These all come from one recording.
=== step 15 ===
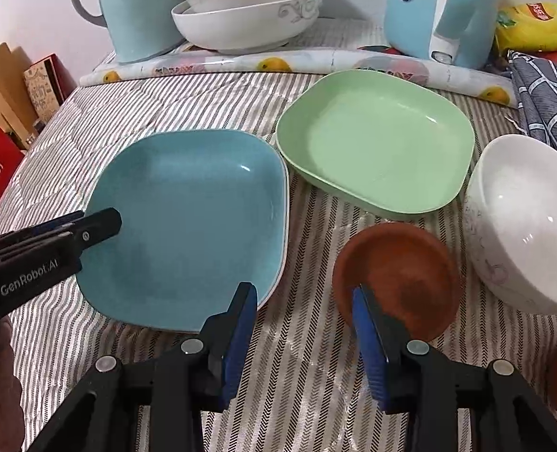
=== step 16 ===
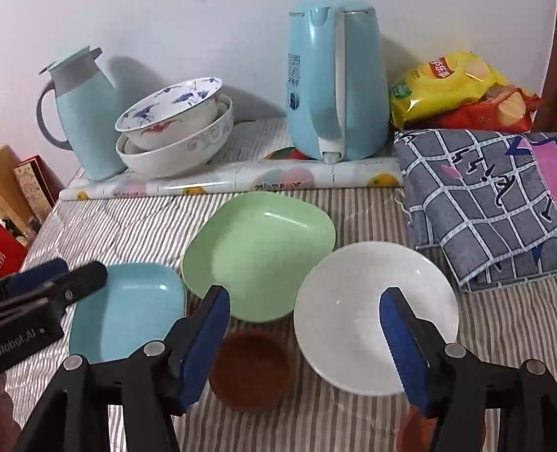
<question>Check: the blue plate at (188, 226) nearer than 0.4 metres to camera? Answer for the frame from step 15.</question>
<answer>Yes</answer>
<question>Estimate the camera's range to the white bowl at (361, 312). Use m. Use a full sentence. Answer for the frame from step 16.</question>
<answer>The z-distance from the camera to the white bowl at (361, 312) is 0.237 metres.</answer>
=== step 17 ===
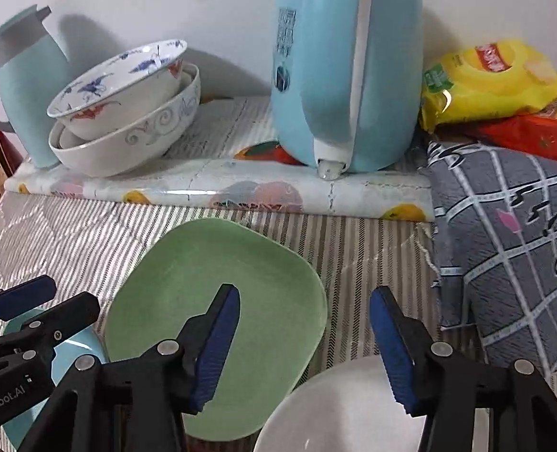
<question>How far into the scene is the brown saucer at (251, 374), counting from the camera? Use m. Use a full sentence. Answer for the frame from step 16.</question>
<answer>The z-distance from the camera to the brown saucer at (251, 374) is 0.228 metres.</answer>
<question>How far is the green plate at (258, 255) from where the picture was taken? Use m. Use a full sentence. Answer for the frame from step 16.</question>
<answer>In camera coordinates, the green plate at (258, 255) has a depth of 0.318 metres.</answer>
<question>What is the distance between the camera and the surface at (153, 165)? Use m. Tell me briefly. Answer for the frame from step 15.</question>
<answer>The surface at (153, 165) sits 0.215 metres from the camera.</answer>
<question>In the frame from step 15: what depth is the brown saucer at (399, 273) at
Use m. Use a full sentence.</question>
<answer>The depth at the brown saucer at (399, 273) is 0.163 metres.</answer>
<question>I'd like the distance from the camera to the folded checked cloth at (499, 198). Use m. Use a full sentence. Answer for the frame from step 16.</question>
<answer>The folded checked cloth at (499, 198) has a depth from the camera of 0.251 metres.</answer>
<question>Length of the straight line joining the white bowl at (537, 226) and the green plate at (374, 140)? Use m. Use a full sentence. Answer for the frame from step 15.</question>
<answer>Measured in 3D, the distance from the white bowl at (537, 226) to the green plate at (374, 140) is 0.152 metres.</answer>
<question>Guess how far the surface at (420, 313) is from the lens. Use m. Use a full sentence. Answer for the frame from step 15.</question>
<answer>The surface at (420, 313) lies at roughly 0.145 metres from the camera.</answer>
